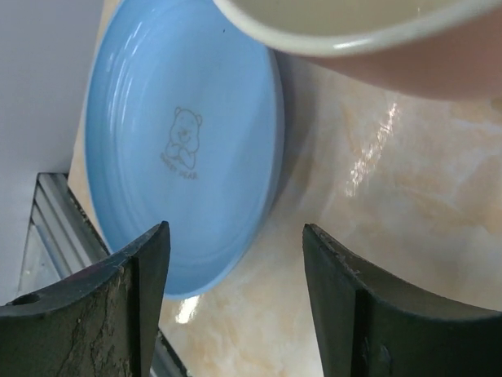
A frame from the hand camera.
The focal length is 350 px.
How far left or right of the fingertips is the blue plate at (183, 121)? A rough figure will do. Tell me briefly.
Just about 4 centimeters to the left.

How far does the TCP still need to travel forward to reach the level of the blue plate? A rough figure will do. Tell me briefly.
Estimated 10 centimeters.

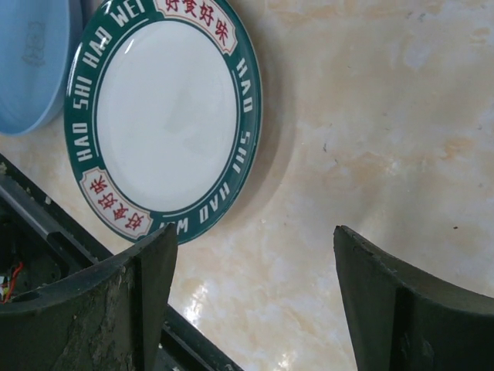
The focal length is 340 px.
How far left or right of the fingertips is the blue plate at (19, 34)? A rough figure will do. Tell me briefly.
Just about 26 centimeters to the left.

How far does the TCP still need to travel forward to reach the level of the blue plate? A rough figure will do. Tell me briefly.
Estimated 27 centimeters.

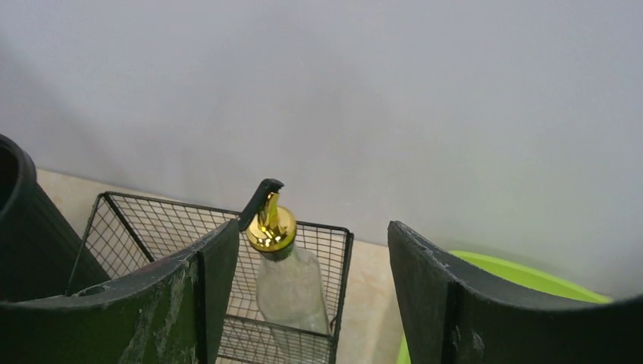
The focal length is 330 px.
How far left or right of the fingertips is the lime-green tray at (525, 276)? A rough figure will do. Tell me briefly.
Just about 29 centimeters to the right.

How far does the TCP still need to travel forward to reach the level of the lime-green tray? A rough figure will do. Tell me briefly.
Estimated 11 centimeters.

